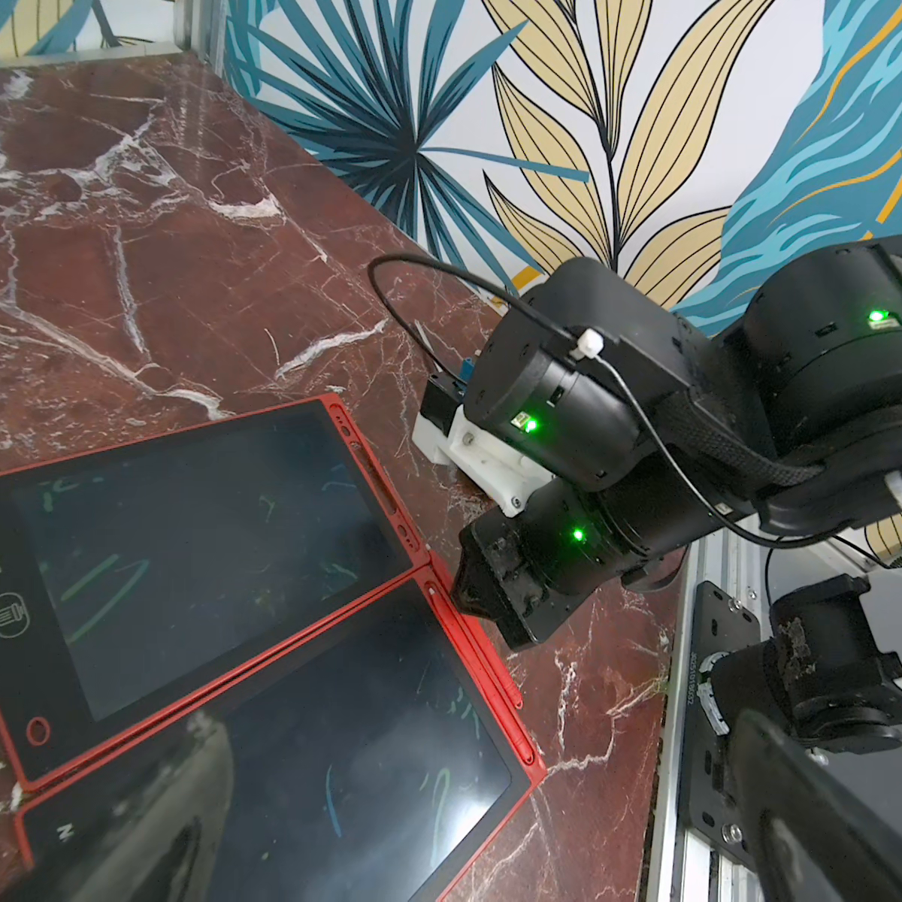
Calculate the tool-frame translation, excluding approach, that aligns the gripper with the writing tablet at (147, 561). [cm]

left 18.0, down 8.7

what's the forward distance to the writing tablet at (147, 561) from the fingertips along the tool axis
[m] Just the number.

0.156

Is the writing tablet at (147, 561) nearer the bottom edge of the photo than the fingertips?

no

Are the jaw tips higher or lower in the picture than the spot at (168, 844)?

higher

